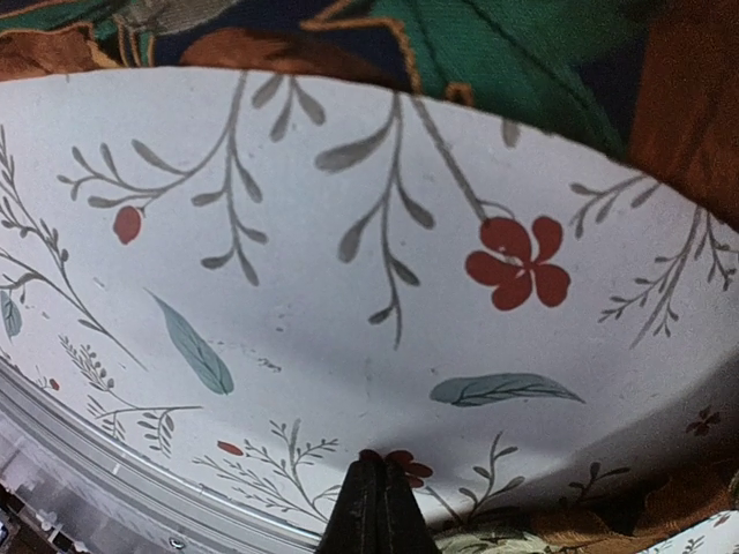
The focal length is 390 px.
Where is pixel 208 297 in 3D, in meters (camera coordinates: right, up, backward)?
(-0.034, -0.005, -0.077)

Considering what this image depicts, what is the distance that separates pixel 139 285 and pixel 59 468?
8.11 inches

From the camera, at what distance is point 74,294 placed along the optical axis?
0.289 feet

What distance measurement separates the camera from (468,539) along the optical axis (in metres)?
0.094

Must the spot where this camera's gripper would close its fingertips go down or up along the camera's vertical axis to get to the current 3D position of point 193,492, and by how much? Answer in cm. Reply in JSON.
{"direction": "down", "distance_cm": 3.3}

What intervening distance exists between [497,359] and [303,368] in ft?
0.130

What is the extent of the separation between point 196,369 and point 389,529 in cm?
5.8

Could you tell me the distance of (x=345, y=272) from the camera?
0.223 ft

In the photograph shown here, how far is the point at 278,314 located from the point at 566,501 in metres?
0.093

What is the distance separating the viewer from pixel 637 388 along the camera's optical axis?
6.7 centimetres

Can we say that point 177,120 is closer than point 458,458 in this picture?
Yes

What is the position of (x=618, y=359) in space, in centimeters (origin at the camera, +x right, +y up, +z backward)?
(4.8, -1.7, -6.5)

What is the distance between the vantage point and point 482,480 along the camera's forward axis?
0.089 metres

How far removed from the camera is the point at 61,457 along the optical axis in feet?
0.524

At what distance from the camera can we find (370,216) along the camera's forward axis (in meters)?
0.062

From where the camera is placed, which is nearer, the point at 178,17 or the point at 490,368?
the point at 178,17

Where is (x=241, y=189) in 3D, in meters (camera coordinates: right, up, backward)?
(-0.022, 0.014, -0.064)

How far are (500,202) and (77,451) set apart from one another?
21.4 cm

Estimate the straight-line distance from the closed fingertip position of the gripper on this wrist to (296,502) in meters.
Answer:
0.038

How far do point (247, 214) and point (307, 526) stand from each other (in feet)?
0.375

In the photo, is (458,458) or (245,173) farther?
(458,458)

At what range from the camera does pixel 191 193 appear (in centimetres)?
6.6

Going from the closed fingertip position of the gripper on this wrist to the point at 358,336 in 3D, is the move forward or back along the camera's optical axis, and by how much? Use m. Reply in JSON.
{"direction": "back", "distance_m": 0.020}

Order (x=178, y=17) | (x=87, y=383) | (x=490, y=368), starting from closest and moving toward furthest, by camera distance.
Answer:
(x=178, y=17) → (x=490, y=368) → (x=87, y=383)

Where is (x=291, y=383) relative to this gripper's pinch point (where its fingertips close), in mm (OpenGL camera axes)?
(-19, 28, 10)

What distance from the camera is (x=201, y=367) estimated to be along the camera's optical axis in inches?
3.47

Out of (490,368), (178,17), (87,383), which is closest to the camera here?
(178,17)
